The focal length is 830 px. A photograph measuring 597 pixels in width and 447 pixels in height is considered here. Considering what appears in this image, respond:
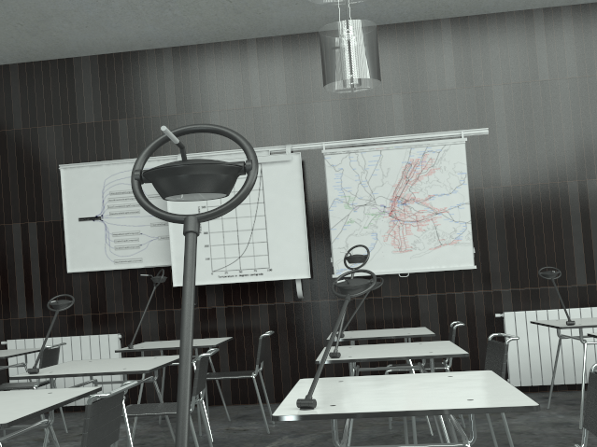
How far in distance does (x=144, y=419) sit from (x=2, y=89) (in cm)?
338

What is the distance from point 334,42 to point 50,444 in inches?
132

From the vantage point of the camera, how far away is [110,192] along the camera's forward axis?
7.42 m

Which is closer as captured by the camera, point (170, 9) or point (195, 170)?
point (195, 170)

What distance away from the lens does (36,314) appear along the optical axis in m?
7.42

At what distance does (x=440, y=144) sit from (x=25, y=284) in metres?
3.90

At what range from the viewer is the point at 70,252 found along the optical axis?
7.40 m

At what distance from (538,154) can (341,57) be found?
2.73 m

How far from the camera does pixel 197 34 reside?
7407 millimetres

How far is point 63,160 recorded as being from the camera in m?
7.52

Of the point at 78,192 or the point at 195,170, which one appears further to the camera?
the point at 78,192

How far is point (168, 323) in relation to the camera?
7312 mm

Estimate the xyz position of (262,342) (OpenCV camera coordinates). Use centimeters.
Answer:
(-25, 84, 584)

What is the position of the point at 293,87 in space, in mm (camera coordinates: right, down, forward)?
(-46, -1205, 7430)

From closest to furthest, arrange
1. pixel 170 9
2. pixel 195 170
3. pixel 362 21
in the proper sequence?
pixel 195 170
pixel 362 21
pixel 170 9

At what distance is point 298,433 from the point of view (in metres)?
5.65

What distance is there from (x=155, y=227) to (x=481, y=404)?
214 inches

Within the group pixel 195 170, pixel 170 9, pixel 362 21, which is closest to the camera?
pixel 195 170

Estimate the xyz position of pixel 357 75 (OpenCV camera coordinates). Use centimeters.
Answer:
(35, -90, 512)

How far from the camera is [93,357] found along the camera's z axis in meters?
7.26

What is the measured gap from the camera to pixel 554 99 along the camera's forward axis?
723 cm

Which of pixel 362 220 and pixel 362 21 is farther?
pixel 362 220

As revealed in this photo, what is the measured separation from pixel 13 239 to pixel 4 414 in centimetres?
527
